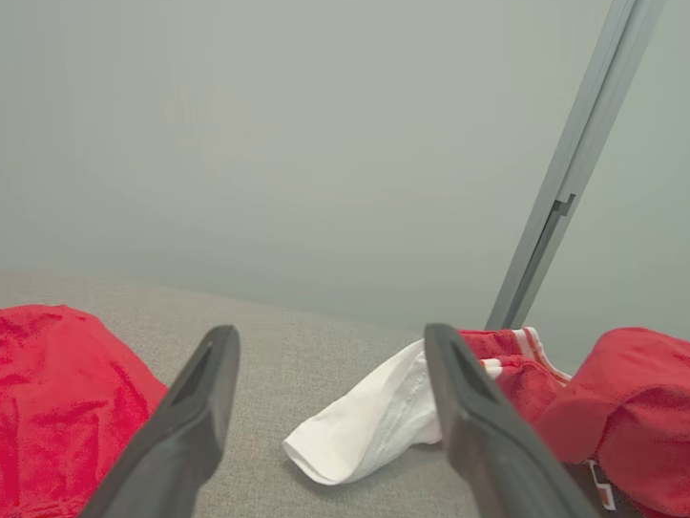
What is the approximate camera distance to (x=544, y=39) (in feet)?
2.082

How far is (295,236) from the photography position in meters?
0.717

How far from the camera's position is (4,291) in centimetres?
39.3

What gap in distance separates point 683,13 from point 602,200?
25.5cm

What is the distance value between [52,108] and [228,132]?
241mm

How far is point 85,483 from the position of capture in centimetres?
19.5

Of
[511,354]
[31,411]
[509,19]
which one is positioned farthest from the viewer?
[509,19]

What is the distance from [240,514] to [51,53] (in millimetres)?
659

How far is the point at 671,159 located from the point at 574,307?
26.0 centimetres

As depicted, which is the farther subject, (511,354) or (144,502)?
(511,354)

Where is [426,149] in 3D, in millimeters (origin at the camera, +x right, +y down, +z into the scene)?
(114, -153, 679)

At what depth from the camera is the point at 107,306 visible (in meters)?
0.394

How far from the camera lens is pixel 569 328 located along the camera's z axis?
78.9 cm

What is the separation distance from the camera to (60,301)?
1.271 feet

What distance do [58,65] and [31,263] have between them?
30.0cm

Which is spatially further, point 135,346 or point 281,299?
point 281,299

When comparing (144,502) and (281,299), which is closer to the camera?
(144,502)

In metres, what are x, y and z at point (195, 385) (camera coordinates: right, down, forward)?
(-0.028, 0.023, 0.084)

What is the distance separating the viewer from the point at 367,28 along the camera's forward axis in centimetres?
62.7

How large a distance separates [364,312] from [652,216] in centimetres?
46.8

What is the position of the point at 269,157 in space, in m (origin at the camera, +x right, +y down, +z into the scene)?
(-0.106, -0.142, 0.678)

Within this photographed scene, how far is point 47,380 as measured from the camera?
23.9 centimetres

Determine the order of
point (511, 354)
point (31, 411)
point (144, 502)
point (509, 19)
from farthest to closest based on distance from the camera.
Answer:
point (509, 19)
point (511, 354)
point (31, 411)
point (144, 502)
